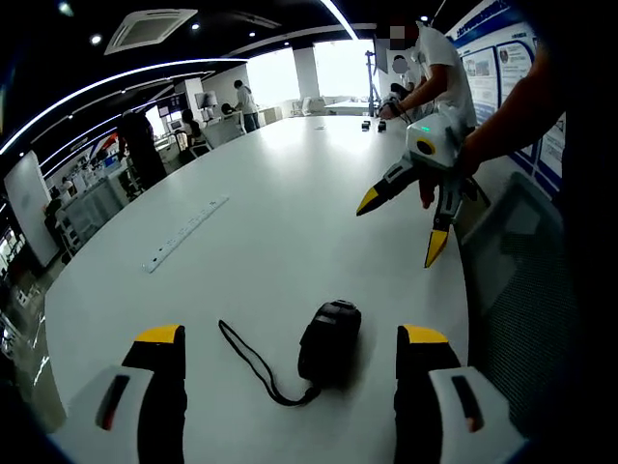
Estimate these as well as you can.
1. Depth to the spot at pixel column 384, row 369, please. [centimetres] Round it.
That's 18 centimetres.
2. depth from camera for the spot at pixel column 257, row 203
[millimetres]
The spot at pixel column 257, row 203 sits about 493 millimetres away.
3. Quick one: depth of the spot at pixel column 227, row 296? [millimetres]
The spot at pixel column 227, row 296 sits about 289 millimetres away.
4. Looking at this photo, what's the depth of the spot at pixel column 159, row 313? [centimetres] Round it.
I'd estimate 27 centimetres.
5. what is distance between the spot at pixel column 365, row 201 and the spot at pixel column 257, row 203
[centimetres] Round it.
Approximately 29 centimetres.
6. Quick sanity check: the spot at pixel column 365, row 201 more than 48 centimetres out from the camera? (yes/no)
no
